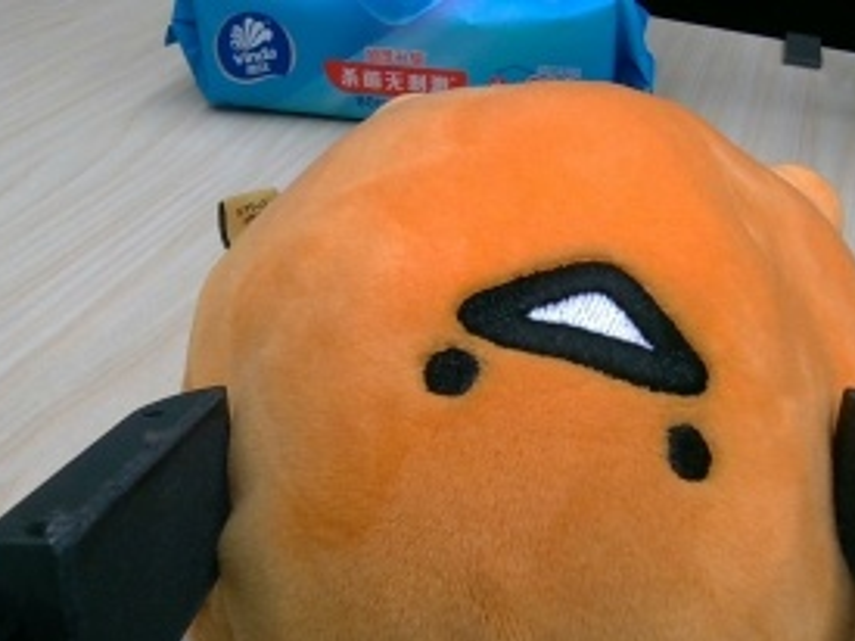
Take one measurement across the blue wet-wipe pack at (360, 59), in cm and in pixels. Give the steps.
Real size ≈ 20.3 cm
Opposite edges: (188, 59), (651, 59)
Apparent size = 651 − 188 = 463 px
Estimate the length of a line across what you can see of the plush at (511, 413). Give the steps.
Real size ≈ 7.7 cm
Opposite edges: (231, 413), (834, 413)
Apparent size = 834 − 231 = 603 px
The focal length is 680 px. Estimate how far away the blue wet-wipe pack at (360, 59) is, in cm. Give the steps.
Depth = focal length × real size / apparent size = 680 × 20.3 / 463 = 29.8 cm
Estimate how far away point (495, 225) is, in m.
0.078
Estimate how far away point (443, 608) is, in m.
0.071
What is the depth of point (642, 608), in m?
0.069
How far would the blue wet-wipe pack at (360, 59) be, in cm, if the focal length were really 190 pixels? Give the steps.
Depth = focal length × real size / apparent size = 190 × 20.3 / 463 = 8.3 cm
